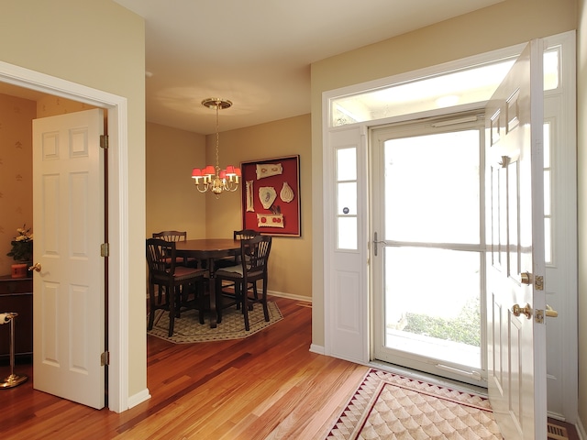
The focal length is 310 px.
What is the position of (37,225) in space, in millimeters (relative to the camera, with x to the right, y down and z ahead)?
(-1905, 37, 2340)

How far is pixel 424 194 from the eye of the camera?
265 centimetres

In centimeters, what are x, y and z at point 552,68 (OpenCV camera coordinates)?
(168, -98, 204)

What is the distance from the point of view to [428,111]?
249 centimetres

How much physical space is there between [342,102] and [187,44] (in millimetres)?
1448

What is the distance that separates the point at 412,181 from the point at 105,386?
2.80 metres

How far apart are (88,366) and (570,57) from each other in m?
3.72

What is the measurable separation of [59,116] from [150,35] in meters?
0.96

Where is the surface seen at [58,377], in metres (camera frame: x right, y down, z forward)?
(-1.70, 1.14, 2.27)

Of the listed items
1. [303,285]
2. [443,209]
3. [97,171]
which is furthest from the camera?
[303,285]

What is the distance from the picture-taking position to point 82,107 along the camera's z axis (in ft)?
8.16

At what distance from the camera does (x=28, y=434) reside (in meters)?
1.88

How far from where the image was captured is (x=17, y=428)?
1.93 metres

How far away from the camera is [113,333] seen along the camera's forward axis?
212cm

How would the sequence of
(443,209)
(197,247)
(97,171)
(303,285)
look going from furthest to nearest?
(303,285) → (197,247) → (443,209) → (97,171)

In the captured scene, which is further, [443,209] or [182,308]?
[182,308]

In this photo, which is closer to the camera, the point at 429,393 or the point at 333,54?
the point at 429,393

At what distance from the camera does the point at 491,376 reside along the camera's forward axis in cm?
205

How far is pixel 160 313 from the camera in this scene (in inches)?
166

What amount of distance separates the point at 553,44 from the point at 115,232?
3094 mm

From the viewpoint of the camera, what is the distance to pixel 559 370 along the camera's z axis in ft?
6.51

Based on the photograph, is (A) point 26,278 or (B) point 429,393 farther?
(A) point 26,278

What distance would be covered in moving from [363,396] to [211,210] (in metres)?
4.37
